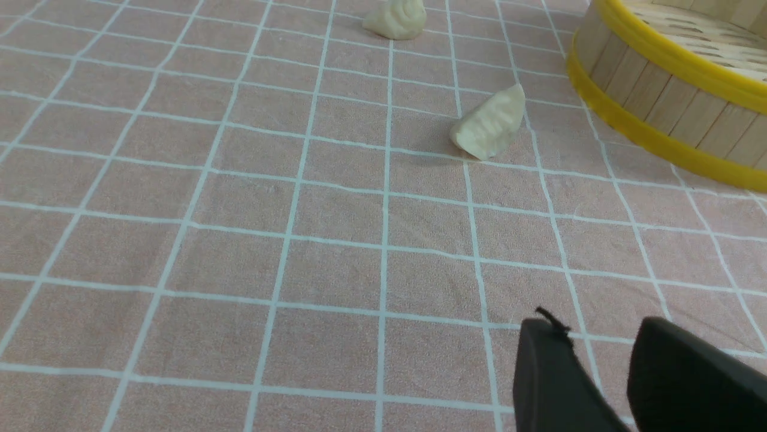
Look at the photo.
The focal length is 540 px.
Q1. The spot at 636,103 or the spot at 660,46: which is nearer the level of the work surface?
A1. The spot at 636,103

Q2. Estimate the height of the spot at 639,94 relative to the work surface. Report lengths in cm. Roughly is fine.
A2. 3 centimetres

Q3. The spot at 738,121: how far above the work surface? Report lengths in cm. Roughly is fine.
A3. 4 centimetres

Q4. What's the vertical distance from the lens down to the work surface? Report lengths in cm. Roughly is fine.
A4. 20 centimetres

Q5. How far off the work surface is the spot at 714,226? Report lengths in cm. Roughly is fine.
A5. 0 centimetres

